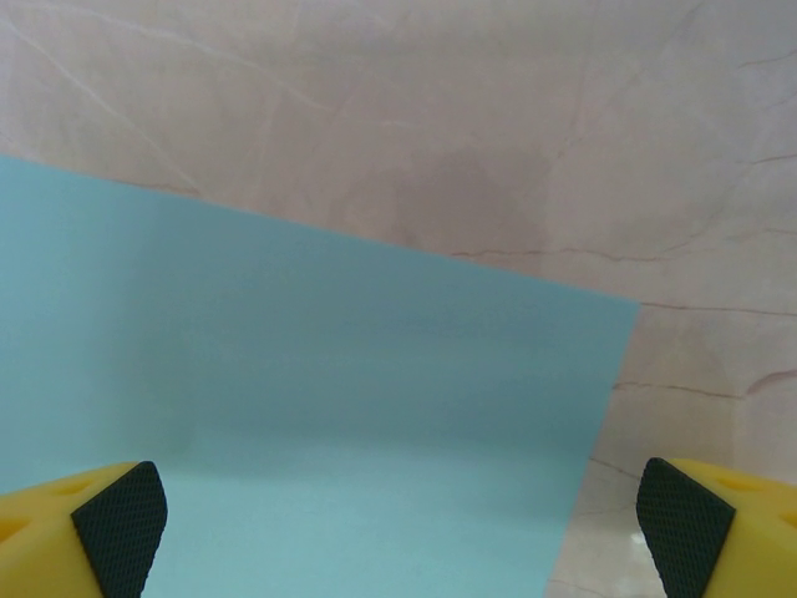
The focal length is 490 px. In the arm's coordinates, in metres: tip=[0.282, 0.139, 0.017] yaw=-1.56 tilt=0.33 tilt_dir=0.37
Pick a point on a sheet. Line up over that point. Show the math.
Sheet: at (313, 412)
Going straight down, the gripper lands at: (405, 462)
Error right in the picture ≈ -0.020 m
Error up in the picture ≈ 0.010 m
Picture right, in the arm's axes = (cos(yaw), sin(yaw)) = (cos(-1.56), sin(-1.56)) = (0.011, -1.000)
Picture up, in the arm's axes = (-sin(yaw), cos(yaw)) = (1.000, 0.011)
Move = error right × picture right + error up × picture up = -0.020 × (0.011, -1.000) + 0.010 × (1.000, 0.011) = (0.010, 0.020) m
New position = tip + move = (0.282, 0.139) + (0.010, 0.020) = (0.292, 0.159) m
Distance to move = √(0.010² + 0.020²) = 0.022 m
Lined up to begin with (within 0.02 m)? 0.022 ≥ 0.02, so no
